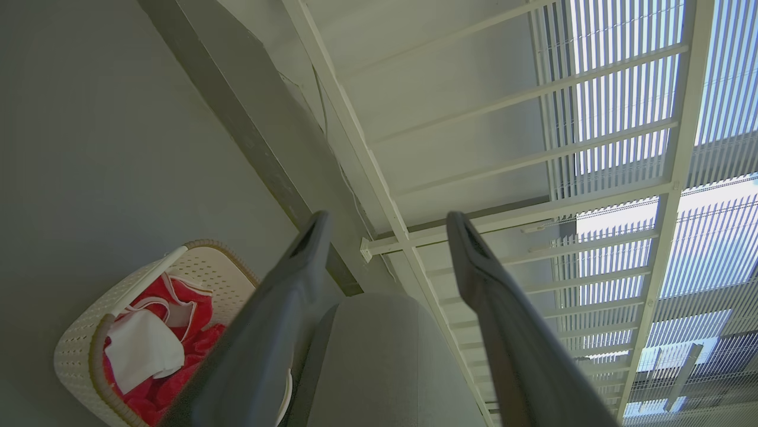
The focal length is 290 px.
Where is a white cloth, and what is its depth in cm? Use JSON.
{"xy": [145, 350], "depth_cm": 35.9}
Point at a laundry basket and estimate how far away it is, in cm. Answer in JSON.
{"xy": [201, 261], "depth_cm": 40.6}
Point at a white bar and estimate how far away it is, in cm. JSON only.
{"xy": [530, 93], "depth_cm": 67.7}
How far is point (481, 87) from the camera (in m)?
0.882
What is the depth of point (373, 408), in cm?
51.5
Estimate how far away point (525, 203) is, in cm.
105.2
